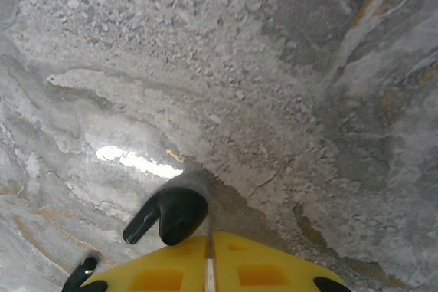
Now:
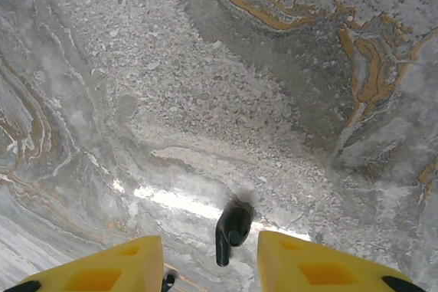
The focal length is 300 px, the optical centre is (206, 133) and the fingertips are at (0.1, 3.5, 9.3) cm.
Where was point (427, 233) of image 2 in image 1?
out of view
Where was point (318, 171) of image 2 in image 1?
[303, 105]
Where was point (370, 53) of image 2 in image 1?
out of view
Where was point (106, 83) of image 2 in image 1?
out of view
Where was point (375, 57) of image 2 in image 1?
out of view
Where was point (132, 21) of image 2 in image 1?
out of view
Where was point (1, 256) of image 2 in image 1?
out of view
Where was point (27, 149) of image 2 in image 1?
out of view
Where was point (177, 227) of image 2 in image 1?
[95, 192]
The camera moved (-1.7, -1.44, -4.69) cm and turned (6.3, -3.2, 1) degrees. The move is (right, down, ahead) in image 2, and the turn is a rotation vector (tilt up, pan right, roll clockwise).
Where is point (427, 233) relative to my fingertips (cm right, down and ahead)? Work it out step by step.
Match in image 1: out of view, so can't triangulate
Estimated depth ≈ 11.2 cm
Right of the camera ≈ 8.4 cm
Down from the camera ≈ 3.8 cm
Offset = (right, down, depth) − fingertips = (8.4, 3.8, 11.2) − (0.1, 3.5, 9.3) = (8.3, 0.3, 1.9) cm
Between the fingers? no
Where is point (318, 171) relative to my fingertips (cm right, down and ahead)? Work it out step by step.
Match in image 1: (303, 105)
Lens distortion: small
Without the rotation = (303, 105) rotated by (-6.3, 3.2, -1) degrees = (321, 136)
Parallax in y = 136 − 171 = -35 px
Pixels from centre = 136 − 133 = 3 px
Depth = (focal length × move down − pixels from centre × move ahead) / parallax = (300 × (-1.44) − 3 × (-4.69)) / (-35) = (-432 − (-14.07)) / (-35) = -417.93 / (-35) = 11.9 cm
Right of the camera = (x − centre x) × depth / focal length = (318 − 206) × 11.9 / 300 = 4.4 cm
Down from the camera = (y − centre y) × depth / focal length = (171 − 133) × 11.9 / 300 = 1.5 cm
Offset = (right, down, depth) − fingertips = (4.4, 1.5, 11.9) − (0.1, 3.5, 9.3) = (4.3, -2.0, 2.6) cm
Between the fingers? no
